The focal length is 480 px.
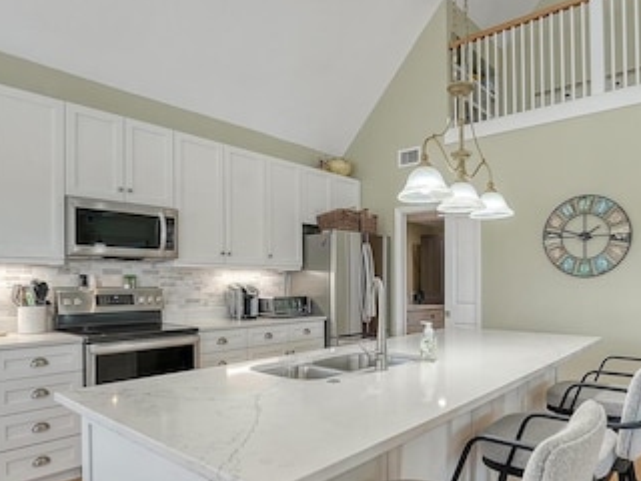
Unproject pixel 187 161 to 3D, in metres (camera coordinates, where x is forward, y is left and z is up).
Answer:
(4.17, 1.06, 0.63)

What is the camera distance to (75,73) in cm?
387

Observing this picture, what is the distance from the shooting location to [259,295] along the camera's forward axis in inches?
195

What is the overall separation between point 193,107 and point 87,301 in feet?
6.40

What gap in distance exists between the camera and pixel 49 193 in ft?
11.3

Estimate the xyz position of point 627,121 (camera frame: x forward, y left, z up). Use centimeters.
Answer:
(370, -250, 96)

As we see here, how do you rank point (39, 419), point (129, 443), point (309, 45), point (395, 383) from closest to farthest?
point (129, 443) → point (395, 383) → point (39, 419) → point (309, 45)

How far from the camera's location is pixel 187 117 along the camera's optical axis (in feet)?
14.8

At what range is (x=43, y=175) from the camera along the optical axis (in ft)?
11.2

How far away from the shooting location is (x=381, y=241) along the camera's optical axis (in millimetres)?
5243

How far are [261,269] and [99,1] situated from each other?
241 centimetres

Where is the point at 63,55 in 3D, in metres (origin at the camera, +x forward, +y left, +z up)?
(3.77, 1.78, 1.29)

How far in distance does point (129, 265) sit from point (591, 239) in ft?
12.5

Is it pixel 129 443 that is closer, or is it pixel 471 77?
pixel 129 443

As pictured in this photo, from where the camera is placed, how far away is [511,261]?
429cm

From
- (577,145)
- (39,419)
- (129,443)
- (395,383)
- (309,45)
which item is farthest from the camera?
(309,45)

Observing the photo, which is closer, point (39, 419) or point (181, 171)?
point (39, 419)

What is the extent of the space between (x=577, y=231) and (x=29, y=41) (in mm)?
4337

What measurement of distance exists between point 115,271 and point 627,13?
208 inches

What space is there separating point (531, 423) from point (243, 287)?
3212 mm

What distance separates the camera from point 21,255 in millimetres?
3298

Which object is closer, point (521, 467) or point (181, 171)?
point (521, 467)

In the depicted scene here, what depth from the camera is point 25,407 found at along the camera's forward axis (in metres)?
2.93
